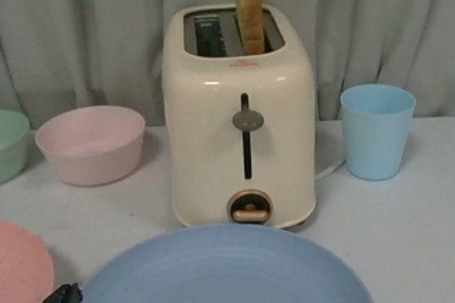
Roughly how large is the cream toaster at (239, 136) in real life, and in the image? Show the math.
True size ~ 18.1 cm
Endpoints: (239, 32), (239, 221)
Size in the image = 221 - 32 = 189 px
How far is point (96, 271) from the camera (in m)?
0.46
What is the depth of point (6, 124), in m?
0.69
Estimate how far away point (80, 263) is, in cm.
51.5
